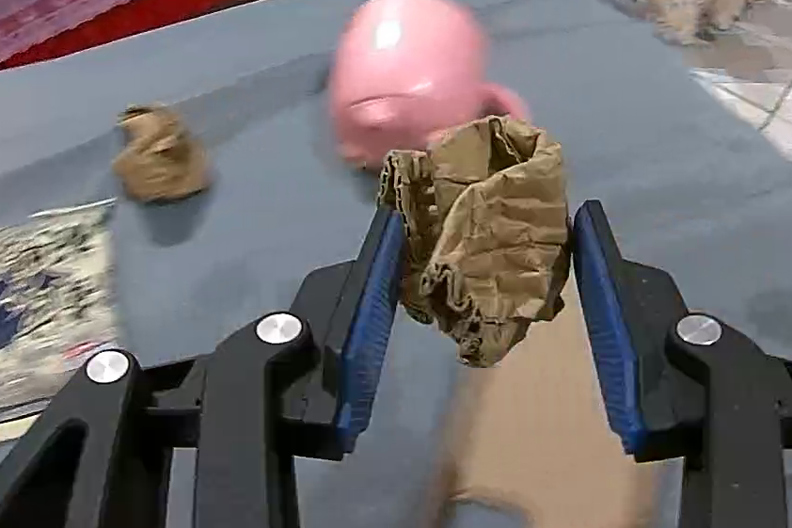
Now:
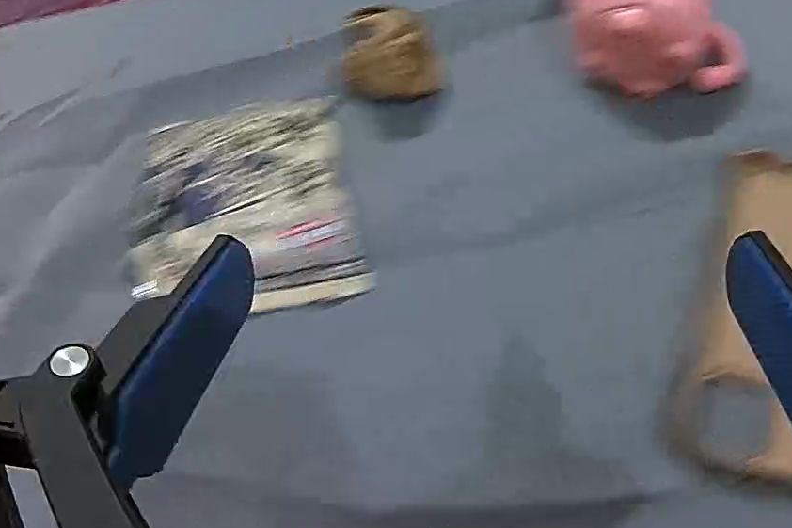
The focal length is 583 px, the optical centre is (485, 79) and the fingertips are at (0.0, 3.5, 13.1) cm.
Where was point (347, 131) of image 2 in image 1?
[121, 238]
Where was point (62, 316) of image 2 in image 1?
out of view
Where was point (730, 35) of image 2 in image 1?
[514, 102]
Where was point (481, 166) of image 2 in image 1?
[238, 273]
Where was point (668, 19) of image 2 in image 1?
[420, 108]
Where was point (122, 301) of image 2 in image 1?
out of view
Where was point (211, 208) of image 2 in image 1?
[13, 328]
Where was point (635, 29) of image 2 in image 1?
[386, 122]
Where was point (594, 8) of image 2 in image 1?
[349, 98]
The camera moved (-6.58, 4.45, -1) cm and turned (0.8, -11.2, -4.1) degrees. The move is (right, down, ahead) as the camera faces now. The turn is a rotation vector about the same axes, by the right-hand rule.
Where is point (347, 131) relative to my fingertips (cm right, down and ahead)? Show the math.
Same point in image 1: (121, 238)
Lens distortion: too large to triangulate
Depth: about 27.6 cm
Right of the camera: about -6.7 cm
Down from the camera: about 2.5 cm
Offset = (right, down, depth) - fingertips = (-6.7, 2.5, 27.6) - (0.0, 3.5, 13.1) = (-6.7, -1.0, 14.5) cm
Between the fingers? no
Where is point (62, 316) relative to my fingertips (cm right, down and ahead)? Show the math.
Same point in image 1: out of view, so can't triangulate
Depth: about 18.0 cm
Right of the camera: about -17.7 cm
Down from the camera: about 9.9 cm
Offset = (right, down, depth) - fingertips = (-17.7, 9.9, 18.0) - (0.0, 3.5, 13.1) = (-17.7, 6.4, 4.9) cm
Between the fingers? no
